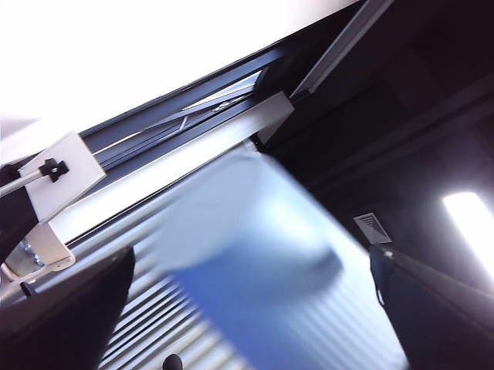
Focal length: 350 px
jaw alignment to the blurred blue cup at <262, 270> ... right 0.4 cm and down 1.4 cm
